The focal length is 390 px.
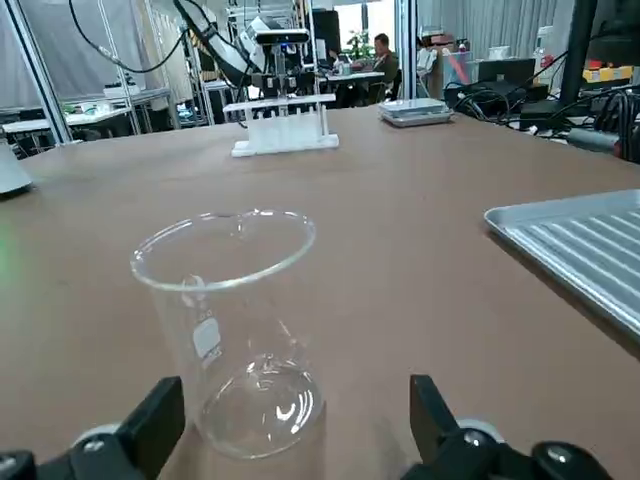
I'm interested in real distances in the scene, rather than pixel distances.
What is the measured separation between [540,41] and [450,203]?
44.99 inches

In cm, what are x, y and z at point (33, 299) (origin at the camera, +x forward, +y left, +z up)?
(33.7, 25.3, -5.1)

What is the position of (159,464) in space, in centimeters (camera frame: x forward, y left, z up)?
(11.7, 4.9, -6.8)

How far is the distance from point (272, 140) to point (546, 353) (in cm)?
67.4

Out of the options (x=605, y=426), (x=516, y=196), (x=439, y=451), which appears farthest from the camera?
(x=516, y=196)

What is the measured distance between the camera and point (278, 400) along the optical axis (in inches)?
8.20

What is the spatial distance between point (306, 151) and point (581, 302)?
0.605 m

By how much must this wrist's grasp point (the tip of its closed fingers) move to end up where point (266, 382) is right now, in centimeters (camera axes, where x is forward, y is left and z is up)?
(6.6, 2.3, -2.6)

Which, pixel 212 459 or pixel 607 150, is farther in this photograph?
pixel 607 150

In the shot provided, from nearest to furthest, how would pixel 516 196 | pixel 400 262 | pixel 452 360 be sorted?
pixel 452 360
pixel 400 262
pixel 516 196

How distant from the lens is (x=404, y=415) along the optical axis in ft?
0.628

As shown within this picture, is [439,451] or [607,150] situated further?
[607,150]

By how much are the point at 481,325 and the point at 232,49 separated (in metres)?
0.817

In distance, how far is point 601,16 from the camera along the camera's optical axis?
92.7 centimetres

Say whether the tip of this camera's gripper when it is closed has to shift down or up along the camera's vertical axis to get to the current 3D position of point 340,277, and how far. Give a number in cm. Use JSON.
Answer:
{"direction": "up", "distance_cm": 2.5}

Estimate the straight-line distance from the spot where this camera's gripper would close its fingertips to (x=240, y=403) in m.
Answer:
0.072

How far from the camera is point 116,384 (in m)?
0.232

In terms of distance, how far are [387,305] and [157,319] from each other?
6.77 inches

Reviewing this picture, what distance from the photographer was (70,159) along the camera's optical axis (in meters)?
0.996

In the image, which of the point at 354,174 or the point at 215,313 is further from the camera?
the point at 354,174

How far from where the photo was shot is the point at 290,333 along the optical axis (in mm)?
259

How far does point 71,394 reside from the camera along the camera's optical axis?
0.228m

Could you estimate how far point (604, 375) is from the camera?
0.201 m

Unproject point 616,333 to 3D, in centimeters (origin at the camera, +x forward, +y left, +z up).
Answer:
(22.7, -17.4, -5.4)

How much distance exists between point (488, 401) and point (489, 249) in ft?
0.562

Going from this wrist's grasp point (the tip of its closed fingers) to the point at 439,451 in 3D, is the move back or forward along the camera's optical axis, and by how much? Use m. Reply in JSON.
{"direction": "back", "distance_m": 0.064}

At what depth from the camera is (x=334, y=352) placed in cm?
23.8
